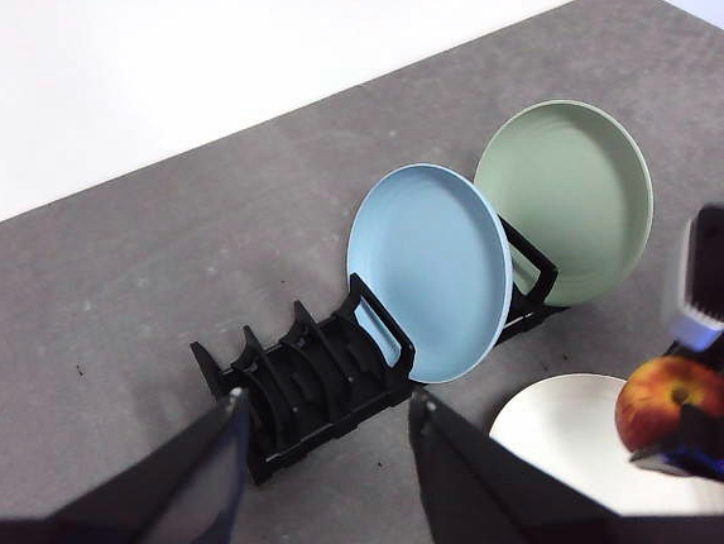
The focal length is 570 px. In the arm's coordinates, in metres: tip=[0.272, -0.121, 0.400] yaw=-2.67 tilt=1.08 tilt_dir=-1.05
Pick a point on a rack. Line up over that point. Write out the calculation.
Rack: at (308, 381)
Where the gripper would land: below the image
Gap right in the image ≈ -0.052 m
Gap up in the image ≈ 0.241 m
Image right, in the arm's axes = (cos(yaw), sin(yaw)) = (cos(-2.67), sin(-2.67)) = (-0.891, -0.454)
Image up, in the arm's axes = (-sin(yaw), cos(yaw)) = (0.454, -0.891)
Move = gap right * image right + gap up * image up = -0.052 * (-0.891, -0.454) + 0.241 * (0.454, -0.891) = (0.156, -0.191) m
Target = tip + move = (0.272, -0.121) + (0.156, -0.191) = (0.428, -0.312) m
Length of the move = sqrt(0.156^2 + (-0.191)^2) = 0.247 m
Lined up to begin with (within 0.02 m)? 0.247 >= 0.02, so no
